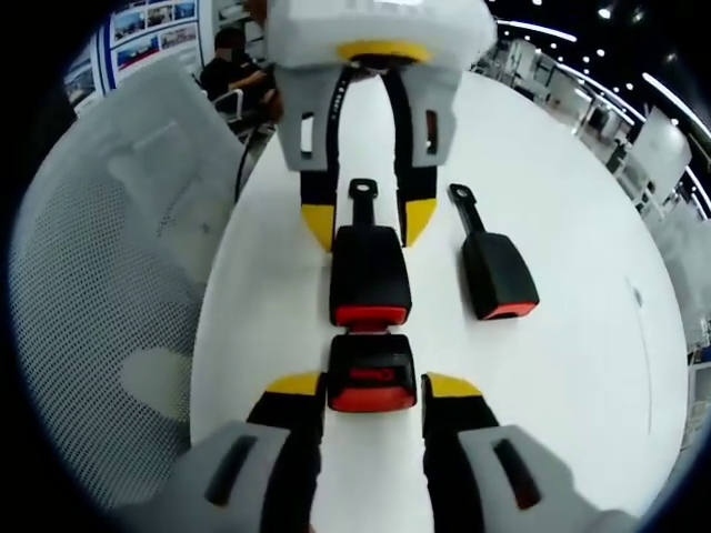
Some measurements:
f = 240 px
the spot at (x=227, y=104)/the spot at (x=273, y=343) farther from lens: the spot at (x=227, y=104)
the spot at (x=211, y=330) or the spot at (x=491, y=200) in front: the spot at (x=211, y=330)
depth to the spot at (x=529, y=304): 5.5 inches
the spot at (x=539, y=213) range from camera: 9.3 inches
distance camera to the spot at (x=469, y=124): 14.1 inches
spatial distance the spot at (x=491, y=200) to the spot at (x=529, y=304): 5.8 inches
